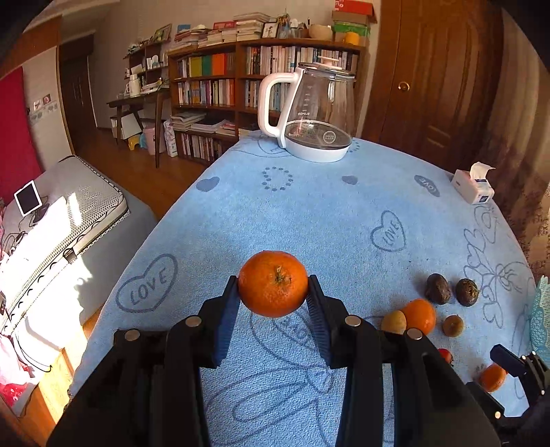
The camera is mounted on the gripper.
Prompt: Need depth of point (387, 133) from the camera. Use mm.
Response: 1140

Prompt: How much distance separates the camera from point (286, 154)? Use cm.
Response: 38.6

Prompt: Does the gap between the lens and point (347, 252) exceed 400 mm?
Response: No.

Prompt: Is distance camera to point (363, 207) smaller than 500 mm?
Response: Yes.

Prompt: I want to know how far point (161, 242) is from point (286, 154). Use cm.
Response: 27.4

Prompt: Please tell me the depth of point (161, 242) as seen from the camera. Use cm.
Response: 22.2

